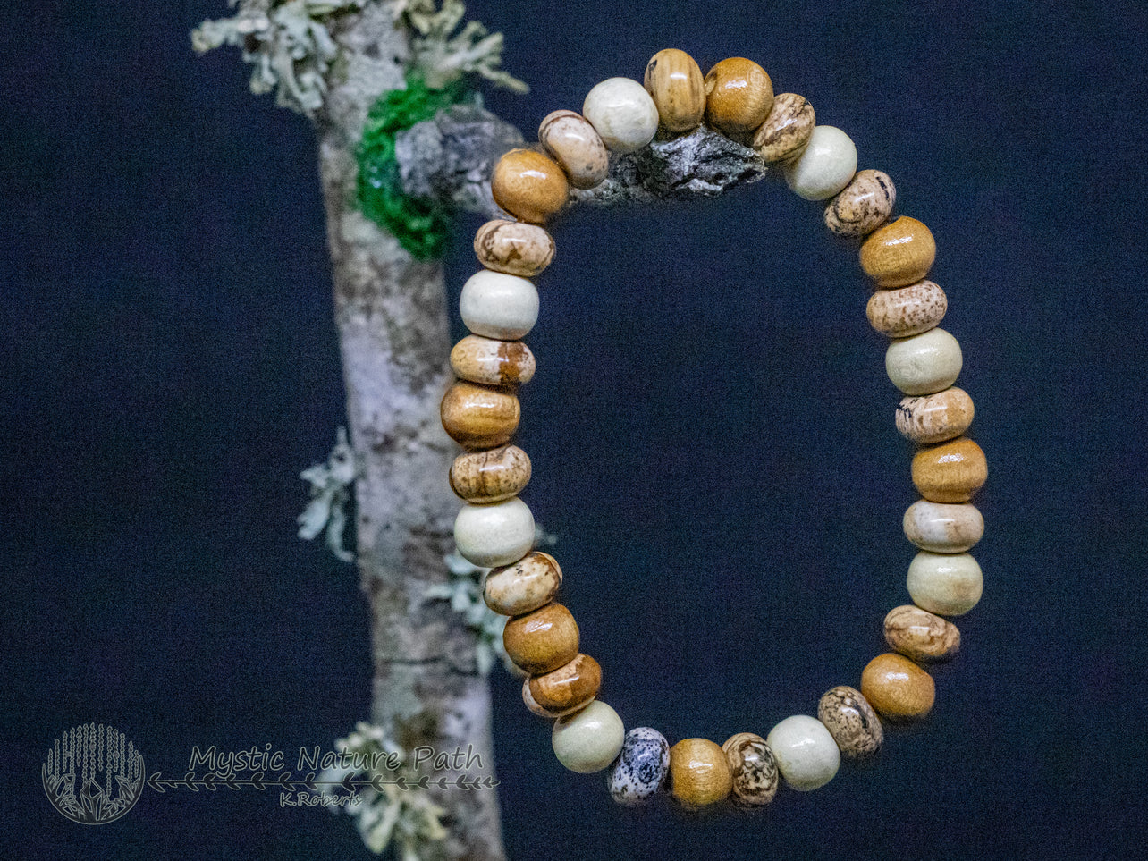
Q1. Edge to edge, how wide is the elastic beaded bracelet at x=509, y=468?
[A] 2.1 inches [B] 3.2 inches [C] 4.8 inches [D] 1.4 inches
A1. A

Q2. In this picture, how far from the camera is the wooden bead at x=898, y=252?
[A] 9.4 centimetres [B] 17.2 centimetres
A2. B

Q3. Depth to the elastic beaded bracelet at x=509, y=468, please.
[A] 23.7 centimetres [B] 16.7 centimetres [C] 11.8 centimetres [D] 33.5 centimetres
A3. B

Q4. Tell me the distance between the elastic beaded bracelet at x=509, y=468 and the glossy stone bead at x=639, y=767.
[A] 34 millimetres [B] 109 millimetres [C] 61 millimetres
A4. A

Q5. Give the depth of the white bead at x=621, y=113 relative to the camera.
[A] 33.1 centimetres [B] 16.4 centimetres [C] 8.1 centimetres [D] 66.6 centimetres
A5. B

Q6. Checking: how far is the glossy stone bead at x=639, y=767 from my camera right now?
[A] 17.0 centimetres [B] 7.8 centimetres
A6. A

